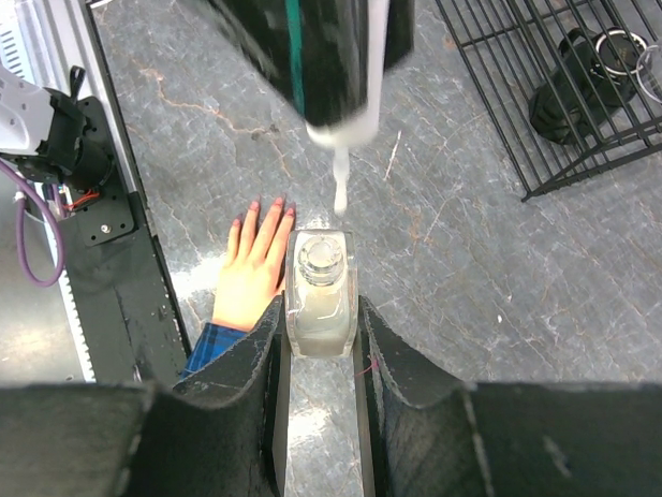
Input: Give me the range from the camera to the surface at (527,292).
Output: 0.485 m
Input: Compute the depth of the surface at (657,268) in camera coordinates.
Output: 0.478 m
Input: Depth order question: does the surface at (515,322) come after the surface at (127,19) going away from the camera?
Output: No
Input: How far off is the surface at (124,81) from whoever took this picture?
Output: 0.571 m
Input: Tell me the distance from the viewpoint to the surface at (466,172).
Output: 0.513 m
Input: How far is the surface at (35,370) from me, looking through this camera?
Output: 0.513 m
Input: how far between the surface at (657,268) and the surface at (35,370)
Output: 0.752 m
